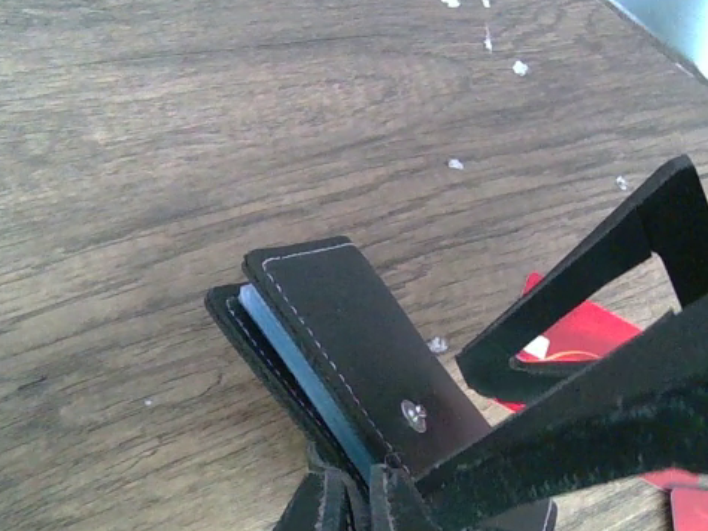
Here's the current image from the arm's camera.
Looking at the black card holder at x=345, y=355 and pixel x=418, y=239, the camera sits closer to the black card holder at x=345, y=355.
Measured from the camera, pixel x=589, y=513 is 192 mm away.
Pixel x=447, y=254 is farther from the camera than pixel x=227, y=404 by 38 mm.
The picture puts pixel x=564, y=406 at a depth of 82 mm.
In this photo, of pixel x=652, y=433 and pixel x=146, y=121, the one closer to the camera is pixel x=652, y=433.
